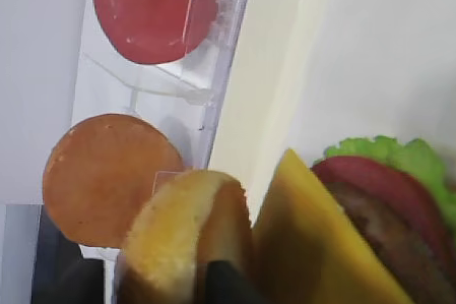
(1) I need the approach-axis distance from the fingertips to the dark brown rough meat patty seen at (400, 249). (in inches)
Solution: 0.4 inches
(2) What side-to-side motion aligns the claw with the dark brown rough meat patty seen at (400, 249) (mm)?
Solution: 63 millimetres to the right
